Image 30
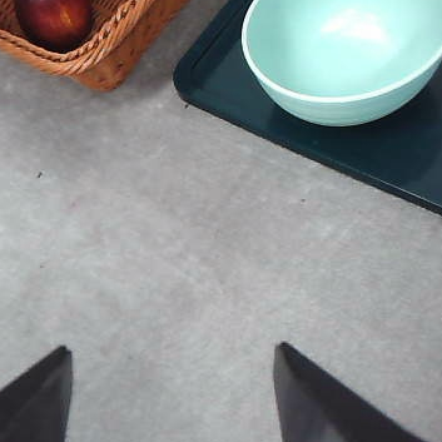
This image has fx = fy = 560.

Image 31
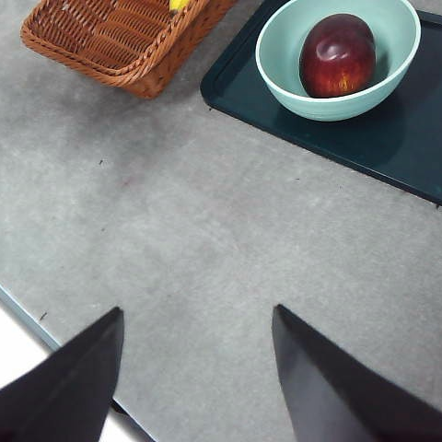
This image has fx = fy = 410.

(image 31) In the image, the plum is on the right.
